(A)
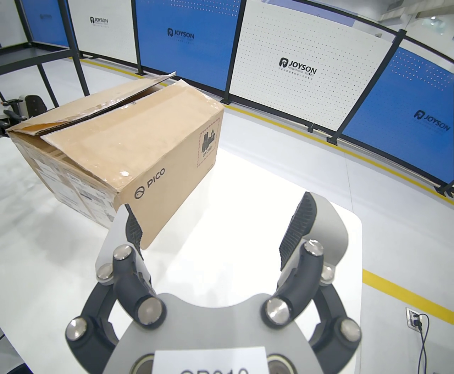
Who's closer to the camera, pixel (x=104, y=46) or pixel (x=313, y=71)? pixel (x=313, y=71)
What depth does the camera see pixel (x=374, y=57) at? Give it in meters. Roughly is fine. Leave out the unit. 1.5
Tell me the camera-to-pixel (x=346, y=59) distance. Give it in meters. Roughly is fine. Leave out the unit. 1.6
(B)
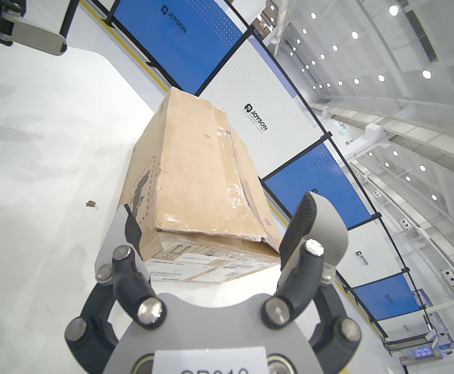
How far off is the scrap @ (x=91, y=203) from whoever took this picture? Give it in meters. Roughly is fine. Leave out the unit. 0.3
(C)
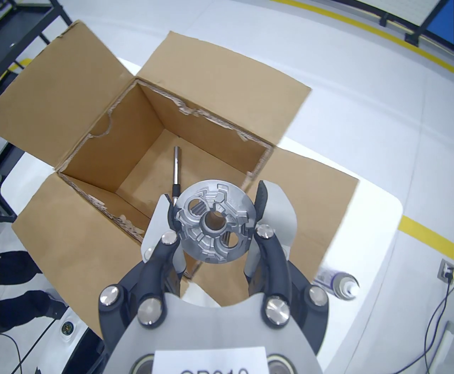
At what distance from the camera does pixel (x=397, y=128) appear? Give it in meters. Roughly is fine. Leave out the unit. 1.1
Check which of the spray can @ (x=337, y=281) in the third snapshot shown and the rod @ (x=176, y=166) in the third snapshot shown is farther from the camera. rod
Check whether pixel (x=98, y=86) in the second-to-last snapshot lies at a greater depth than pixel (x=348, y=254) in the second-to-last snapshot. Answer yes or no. no
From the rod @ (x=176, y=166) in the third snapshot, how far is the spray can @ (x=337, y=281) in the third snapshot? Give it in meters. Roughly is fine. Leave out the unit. 0.4
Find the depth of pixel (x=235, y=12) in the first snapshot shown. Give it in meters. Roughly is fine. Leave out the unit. 1.7
